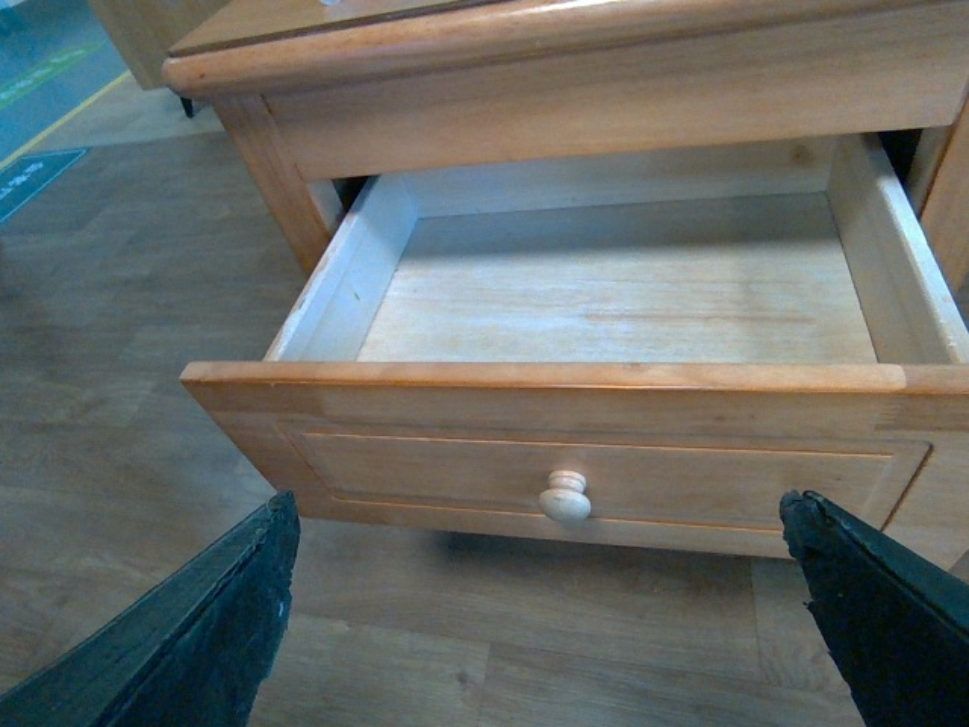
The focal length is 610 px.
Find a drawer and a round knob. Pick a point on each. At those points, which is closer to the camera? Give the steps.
Drawer: pixel (712, 332), depth ≈ 38.5 cm
Round knob: pixel (563, 500), depth ≈ 28.1 cm
Depths: 28.1 < 38.5
Closer: round knob
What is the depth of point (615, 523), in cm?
31.8
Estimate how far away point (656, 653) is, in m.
0.540
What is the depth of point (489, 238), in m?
0.499
